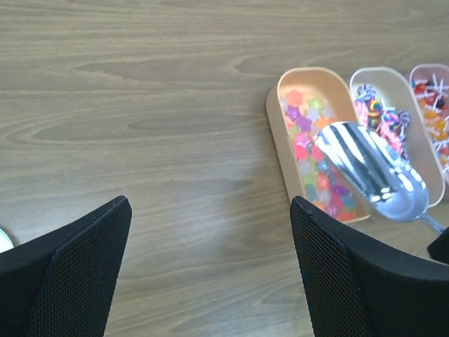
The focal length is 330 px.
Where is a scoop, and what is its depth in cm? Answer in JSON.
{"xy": [385, 179], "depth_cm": 31.1}
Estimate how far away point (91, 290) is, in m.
0.106
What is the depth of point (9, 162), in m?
0.323
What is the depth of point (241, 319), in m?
0.342
